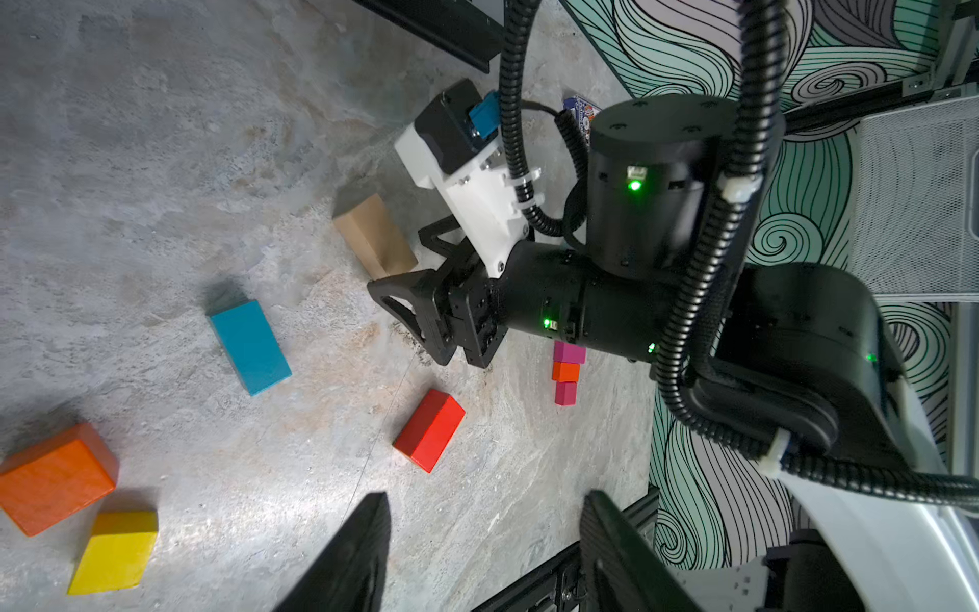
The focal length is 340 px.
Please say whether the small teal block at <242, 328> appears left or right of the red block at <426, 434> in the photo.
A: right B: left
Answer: B: left
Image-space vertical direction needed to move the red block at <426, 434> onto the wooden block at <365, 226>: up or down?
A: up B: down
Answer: A: up
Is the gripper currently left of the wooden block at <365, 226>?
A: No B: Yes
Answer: A: No
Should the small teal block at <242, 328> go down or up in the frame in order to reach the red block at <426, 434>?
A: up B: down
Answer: B: down
